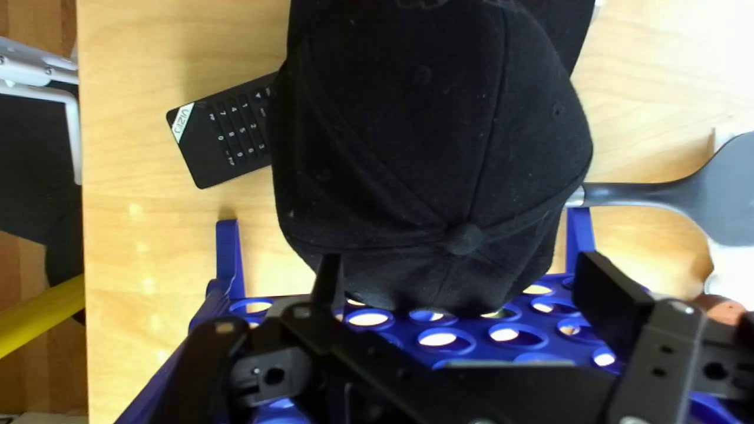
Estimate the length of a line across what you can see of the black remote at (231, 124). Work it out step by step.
True size ≈ 5.4 cm
Edges: (220, 92), (249, 172)
Size in the image = sqrt((249 - 220)^2 + (172 - 92)^2) = 85 px
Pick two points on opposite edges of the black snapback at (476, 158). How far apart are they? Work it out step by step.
True size ≈ 16.3 cm
Edges: (272, 158), (591, 158)
Size in the image = 591 - 272 = 319 px
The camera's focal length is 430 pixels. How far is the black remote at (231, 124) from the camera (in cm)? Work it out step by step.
Distance from the camera = focal length * true size / size in the image = 430 * 5.4 / 85 = 27.3 cm
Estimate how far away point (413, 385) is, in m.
0.08
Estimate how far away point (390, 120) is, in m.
0.18
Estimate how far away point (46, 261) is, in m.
1.06
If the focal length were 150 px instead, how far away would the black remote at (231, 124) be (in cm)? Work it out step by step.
Distance from the camera = focal length * true size / size in the image = 150 * 5.4 / 85 = 9.5 cm
